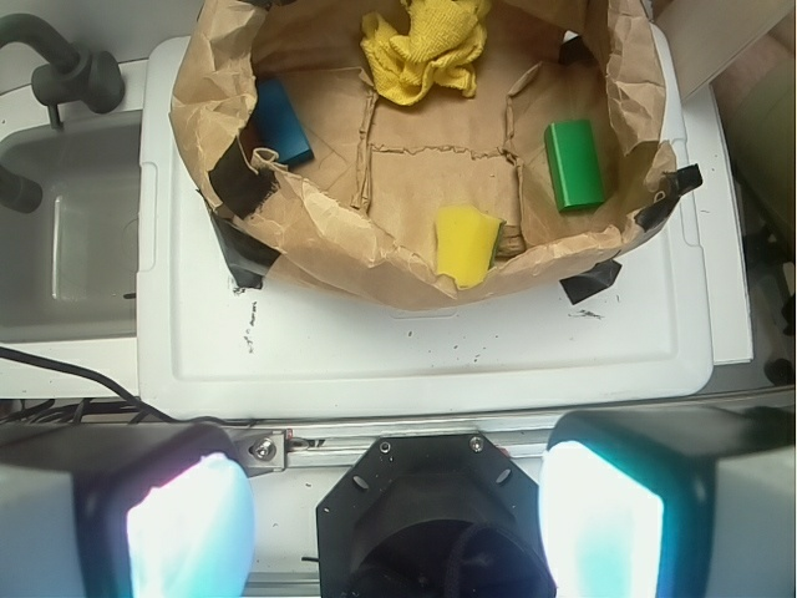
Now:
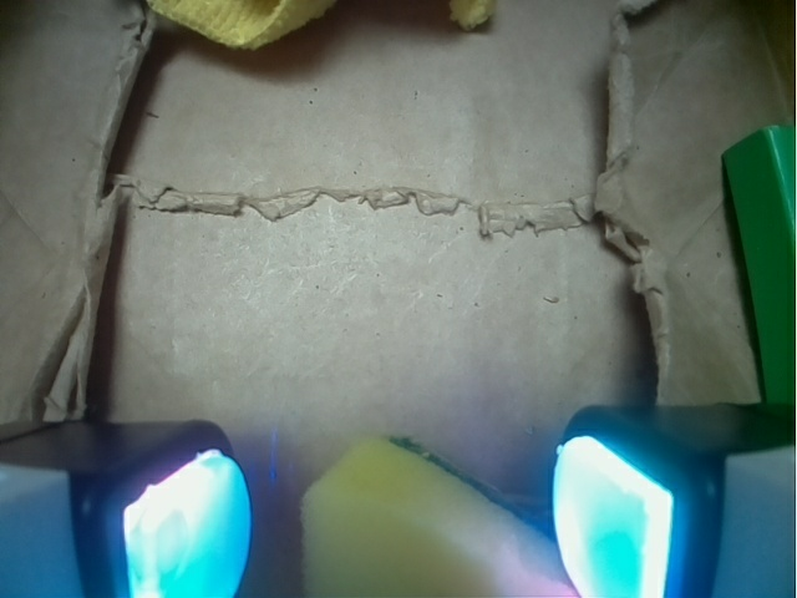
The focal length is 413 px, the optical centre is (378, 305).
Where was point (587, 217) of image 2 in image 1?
[502, 152]
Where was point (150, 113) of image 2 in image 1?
[373, 123]
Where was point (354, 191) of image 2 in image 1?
[435, 146]
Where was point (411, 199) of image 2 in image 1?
[451, 148]
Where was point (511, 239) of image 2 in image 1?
[480, 159]
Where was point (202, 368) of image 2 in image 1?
[395, 194]
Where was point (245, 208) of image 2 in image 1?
[404, 151]
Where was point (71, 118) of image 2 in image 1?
[349, 123]
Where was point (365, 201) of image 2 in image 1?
[438, 149]
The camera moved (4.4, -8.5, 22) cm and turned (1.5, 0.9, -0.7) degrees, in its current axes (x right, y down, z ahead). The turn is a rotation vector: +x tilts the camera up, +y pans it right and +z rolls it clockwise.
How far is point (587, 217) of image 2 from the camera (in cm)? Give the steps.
Match in image 1: (502, 152)
Lens distortion: small
With the camera's turn undone = (502, 152) rotated by (-1.5, -0.9, 0.7) degrees = (496, 166)
Shift in x = 496 - 587 = -91 px
Pixels from centre = 496 - 378 = 118 px
Depth = (focal length × move right - pixels from centre × move ahead) / shift = (413 × 4.4 - 118 × 22) / (-91) = (1817.2 - 2596) / (-91) = -778.8 / (-91) = 8.6 cm
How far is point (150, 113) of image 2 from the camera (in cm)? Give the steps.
Match in image 1: (373, 123)
Lens distortion: too large to triangulate
Depth ≈ 8.8 cm
